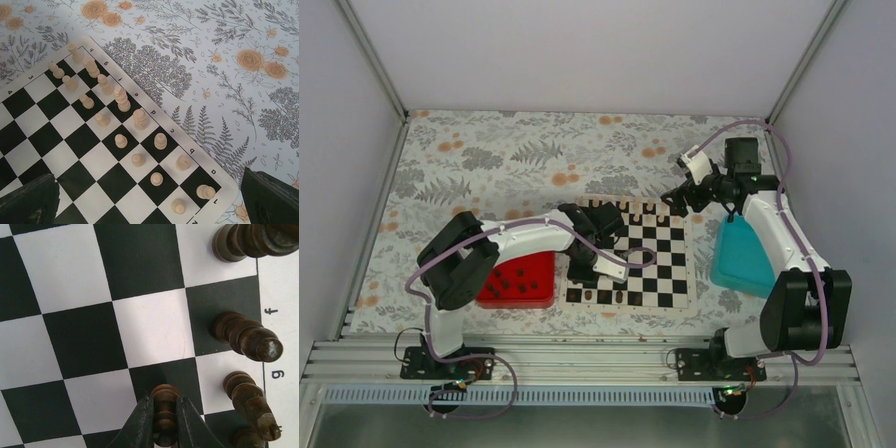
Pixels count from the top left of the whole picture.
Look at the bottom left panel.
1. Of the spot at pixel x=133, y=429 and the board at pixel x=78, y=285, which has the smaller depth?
spot at pixel x=133, y=429
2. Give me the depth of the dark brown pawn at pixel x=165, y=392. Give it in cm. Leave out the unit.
9.7
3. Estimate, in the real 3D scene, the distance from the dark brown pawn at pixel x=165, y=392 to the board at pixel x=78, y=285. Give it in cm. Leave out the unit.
6.8
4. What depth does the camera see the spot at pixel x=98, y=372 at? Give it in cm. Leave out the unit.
11.3
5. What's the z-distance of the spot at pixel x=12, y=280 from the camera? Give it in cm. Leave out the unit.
10.2
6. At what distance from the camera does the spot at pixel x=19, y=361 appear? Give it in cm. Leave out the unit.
11.3
